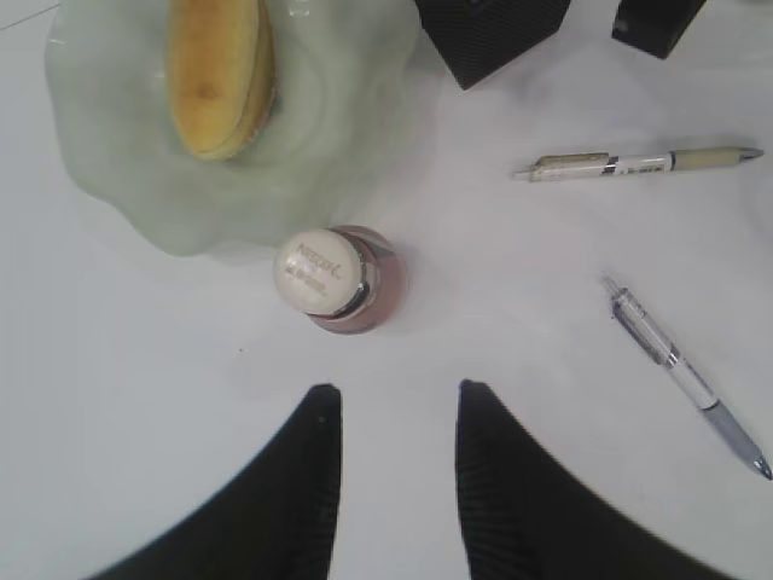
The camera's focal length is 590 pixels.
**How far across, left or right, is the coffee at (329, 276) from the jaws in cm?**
left by 2.4 cm

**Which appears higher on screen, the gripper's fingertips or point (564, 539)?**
the gripper's fingertips

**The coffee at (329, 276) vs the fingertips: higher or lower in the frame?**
higher

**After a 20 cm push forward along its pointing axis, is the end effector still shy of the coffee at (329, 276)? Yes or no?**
no

